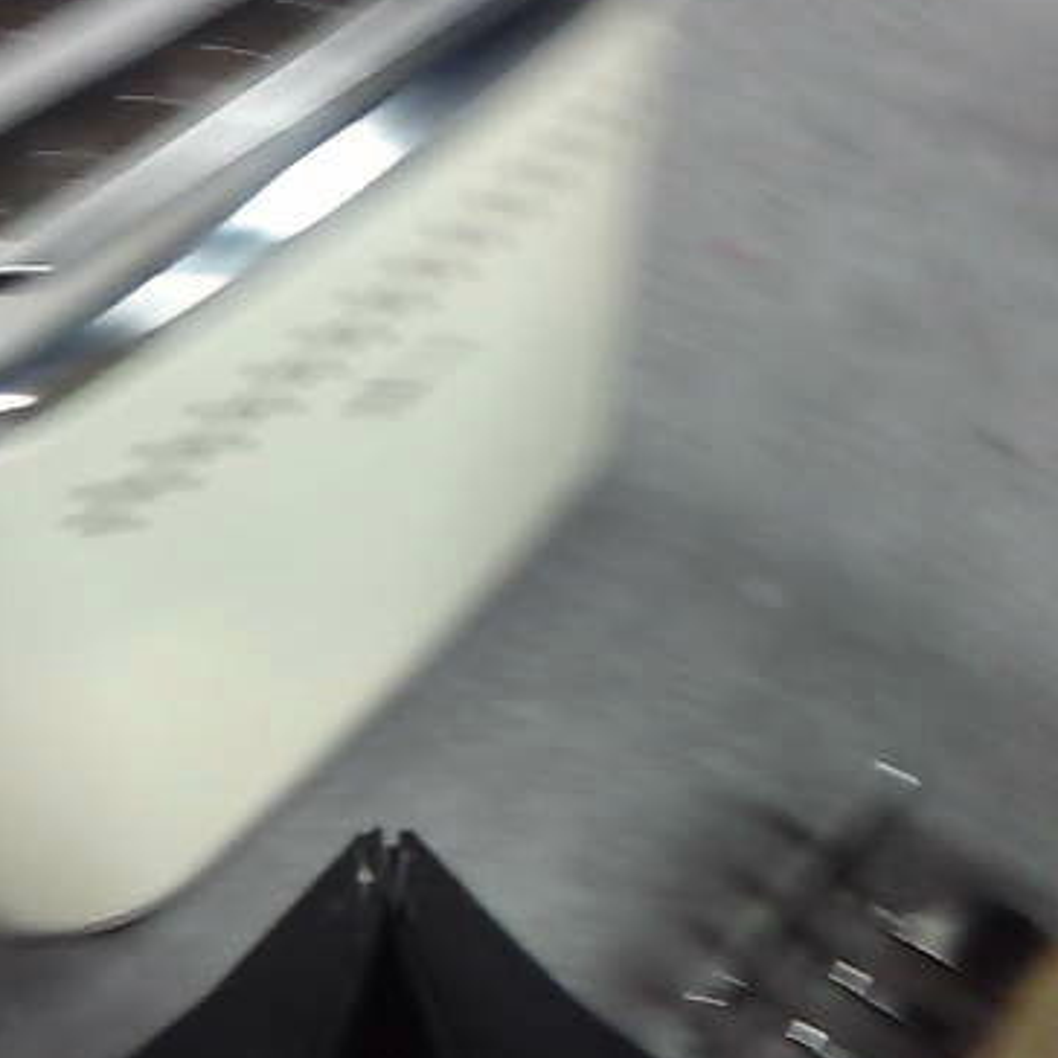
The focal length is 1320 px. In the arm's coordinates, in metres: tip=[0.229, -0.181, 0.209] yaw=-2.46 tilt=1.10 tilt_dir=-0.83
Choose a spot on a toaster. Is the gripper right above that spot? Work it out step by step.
Toaster: at (82, 338)
Where the gripper would land: below the picture
Offset right in the picture ≈ -0.049 m
Offset up in the picture ≈ 0.112 m
Picture right, in the arm's axes = (cos(yaw), sin(yaw)) = (cos(-2.46), sin(-2.46)) = (-0.777, -0.630)
Picture up, in the arm's axes = (-sin(yaw), cos(yaw)) = (0.630, -0.777)
Move = offset right × picture right + offset up × picture up = -0.049 × (-0.777, -0.630) + 0.112 × (0.630, -0.777) = (0.109, -0.056) m
Goal = tip + move = (0.229, -0.181) + (0.109, -0.056) = (0.338, -0.237) m
Length of the move = √(0.109² + (-0.056)²) = 0.123 m
Lined up (within 0.02 m)? 0.123 ≥ 0.02, so no
